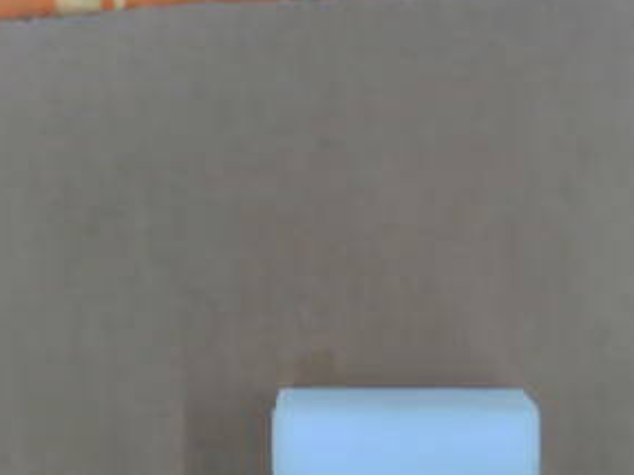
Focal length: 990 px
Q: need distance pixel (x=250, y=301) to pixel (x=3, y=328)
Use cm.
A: 7.1
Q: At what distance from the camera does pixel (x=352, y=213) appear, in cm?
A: 28.8
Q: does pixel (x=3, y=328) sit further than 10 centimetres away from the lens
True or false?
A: true
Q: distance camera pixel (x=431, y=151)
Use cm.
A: 28.7
